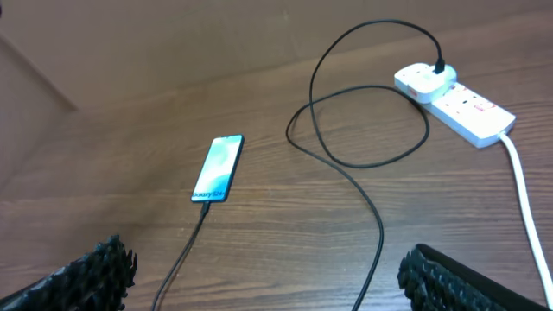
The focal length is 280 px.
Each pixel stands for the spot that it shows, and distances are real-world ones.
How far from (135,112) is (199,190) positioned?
0.46 metres

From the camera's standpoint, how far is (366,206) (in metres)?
0.41

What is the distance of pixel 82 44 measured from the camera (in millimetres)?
796

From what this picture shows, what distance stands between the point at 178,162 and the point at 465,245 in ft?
1.75

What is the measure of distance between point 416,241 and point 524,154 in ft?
0.65

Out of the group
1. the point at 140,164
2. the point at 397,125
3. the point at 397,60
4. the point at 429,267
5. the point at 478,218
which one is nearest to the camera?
the point at 429,267

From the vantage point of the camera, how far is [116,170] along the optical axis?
0.68 meters

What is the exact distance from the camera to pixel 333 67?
0.65m

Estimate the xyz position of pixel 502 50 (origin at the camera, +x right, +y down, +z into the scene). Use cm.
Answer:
(41.9, -19.0, 50.9)

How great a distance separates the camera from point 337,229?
0.40 m

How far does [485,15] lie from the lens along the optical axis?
573mm

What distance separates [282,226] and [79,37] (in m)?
0.79

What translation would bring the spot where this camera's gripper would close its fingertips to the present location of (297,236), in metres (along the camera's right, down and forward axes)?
(0.035, 0.086, 0.320)

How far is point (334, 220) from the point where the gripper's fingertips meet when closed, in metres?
0.33

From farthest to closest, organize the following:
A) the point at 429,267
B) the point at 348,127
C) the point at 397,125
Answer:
1. the point at 348,127
2. the point at 397,125
3. the point at 429,267

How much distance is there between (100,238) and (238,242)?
307 millimetres

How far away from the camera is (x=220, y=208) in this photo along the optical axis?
0.50m

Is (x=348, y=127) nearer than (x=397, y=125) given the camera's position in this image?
No

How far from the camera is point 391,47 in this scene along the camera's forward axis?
0.63 meters

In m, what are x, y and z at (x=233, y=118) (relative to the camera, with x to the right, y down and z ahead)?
(-0.094, -0.083, 0.654)

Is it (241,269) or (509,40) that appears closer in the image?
(241,269)

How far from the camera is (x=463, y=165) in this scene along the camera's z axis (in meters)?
0.40

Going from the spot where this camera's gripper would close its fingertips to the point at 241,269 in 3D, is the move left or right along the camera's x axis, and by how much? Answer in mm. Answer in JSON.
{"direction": "left", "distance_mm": 47}

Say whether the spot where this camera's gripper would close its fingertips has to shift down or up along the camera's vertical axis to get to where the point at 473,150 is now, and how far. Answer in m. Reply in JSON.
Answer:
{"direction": "up", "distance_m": 0.040}

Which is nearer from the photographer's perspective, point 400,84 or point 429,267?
point 429,267

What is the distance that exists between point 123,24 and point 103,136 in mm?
322

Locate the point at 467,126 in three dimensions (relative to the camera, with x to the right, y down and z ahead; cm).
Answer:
(28.2, -4.0, 40.4)
